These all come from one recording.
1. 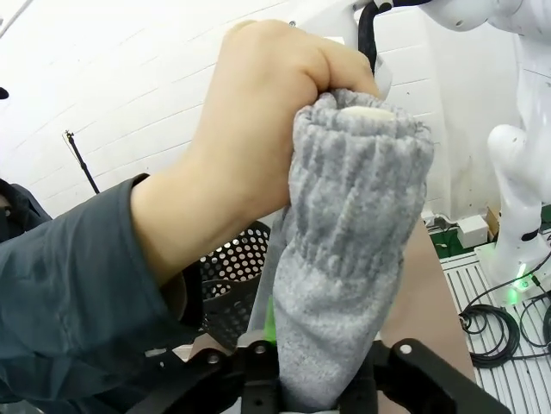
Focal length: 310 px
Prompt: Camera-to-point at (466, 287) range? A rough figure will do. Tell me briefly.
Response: Estimated at 0.69 metres.

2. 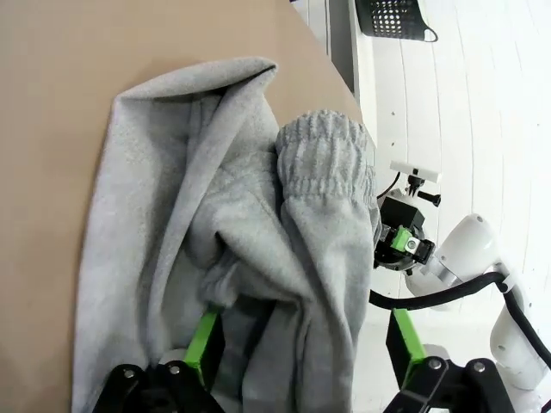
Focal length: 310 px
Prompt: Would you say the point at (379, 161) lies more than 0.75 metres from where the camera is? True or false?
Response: True.

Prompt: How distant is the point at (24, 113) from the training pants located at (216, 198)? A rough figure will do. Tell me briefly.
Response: Looks like 0.08 metres.

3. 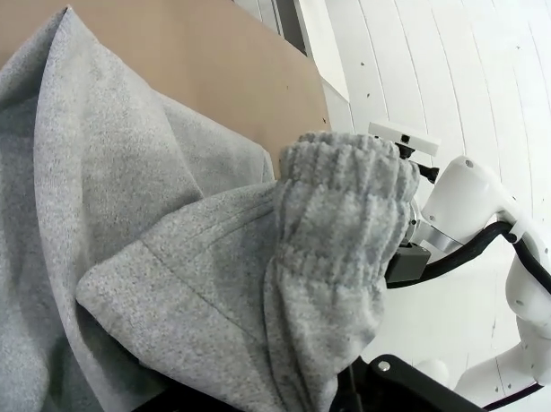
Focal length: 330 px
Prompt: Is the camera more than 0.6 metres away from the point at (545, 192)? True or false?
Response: True.

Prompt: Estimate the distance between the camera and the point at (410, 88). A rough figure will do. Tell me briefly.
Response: 1.48 metres.

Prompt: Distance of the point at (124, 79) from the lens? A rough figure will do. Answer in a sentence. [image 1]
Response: The point at (124, 79) sits about 1.64 metres away.

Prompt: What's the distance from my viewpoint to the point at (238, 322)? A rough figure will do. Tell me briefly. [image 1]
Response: About 0.53 metres from the camera.

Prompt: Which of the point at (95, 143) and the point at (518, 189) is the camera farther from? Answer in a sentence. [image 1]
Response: The point at (95, 143), it's more distant.

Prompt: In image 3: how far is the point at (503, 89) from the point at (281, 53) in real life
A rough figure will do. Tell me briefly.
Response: About 1.52 metres, straight-line.

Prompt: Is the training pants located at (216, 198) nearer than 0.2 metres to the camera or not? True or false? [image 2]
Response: True.

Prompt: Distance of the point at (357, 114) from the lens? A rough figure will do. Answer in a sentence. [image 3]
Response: It's about 1.59 metres away.

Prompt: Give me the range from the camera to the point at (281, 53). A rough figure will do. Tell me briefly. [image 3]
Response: Depth: 0.46 metres.

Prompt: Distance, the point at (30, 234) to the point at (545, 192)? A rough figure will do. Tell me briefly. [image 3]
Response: Straight line: 2.02 metres.

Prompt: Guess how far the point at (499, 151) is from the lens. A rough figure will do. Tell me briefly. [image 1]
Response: Maybe 0.54 metres.

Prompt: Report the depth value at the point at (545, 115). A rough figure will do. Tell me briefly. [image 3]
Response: Close to 1.26 metres.

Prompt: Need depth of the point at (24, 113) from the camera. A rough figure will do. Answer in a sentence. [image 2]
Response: The depth is 0.07 metres.

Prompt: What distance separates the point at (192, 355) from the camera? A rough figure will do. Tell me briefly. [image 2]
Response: About 0.10 metres.

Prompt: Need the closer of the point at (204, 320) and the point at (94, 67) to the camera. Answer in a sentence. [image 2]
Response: That would be the point at (94, 67).

